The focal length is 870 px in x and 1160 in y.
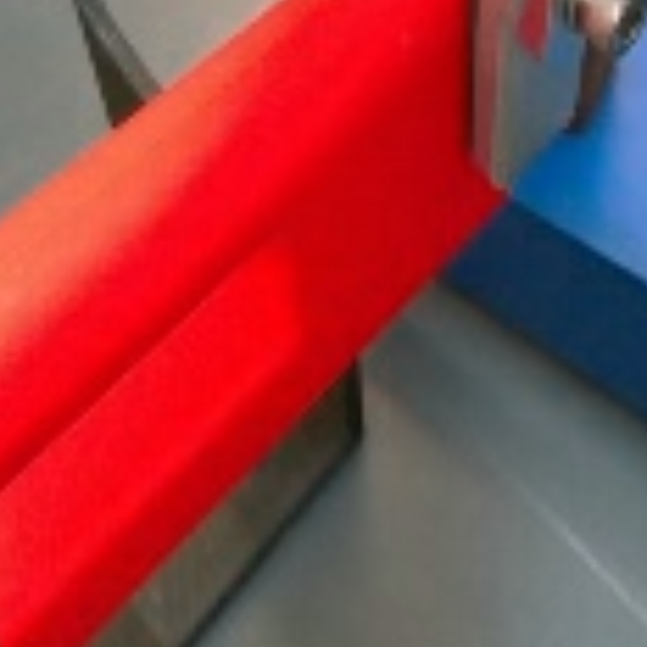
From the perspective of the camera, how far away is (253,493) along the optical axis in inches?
10.59

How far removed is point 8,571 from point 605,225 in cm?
17.7

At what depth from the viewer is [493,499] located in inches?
10.55

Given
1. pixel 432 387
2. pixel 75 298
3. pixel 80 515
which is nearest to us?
pixel 75 298

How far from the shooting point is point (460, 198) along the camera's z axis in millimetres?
160

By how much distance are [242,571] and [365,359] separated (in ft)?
0.219

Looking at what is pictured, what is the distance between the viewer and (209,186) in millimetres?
121

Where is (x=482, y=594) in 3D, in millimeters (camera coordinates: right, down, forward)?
(47, 59, 256)

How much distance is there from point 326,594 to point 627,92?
150 millimetres

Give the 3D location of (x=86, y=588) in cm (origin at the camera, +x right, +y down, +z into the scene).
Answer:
(-3.5, 3.0, 13.8)

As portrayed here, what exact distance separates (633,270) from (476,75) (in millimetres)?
119

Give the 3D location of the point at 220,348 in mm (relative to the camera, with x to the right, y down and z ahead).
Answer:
(-16, 3, 143)

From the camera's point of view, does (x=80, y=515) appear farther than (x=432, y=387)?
No

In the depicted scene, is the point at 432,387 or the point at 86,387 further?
the point at 432,387

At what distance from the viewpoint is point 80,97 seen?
14.07 inches

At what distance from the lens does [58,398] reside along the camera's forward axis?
11.7cm

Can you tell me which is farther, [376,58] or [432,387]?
[432,387]

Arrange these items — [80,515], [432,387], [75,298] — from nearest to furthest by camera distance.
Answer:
1. [75,298]
2. [80,515]
3. [432,387]

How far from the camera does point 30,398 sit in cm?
11.4

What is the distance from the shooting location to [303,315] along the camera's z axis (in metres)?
0.146

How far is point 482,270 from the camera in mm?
284

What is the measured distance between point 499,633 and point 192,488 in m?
0.137

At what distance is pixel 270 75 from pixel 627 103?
17.7cm
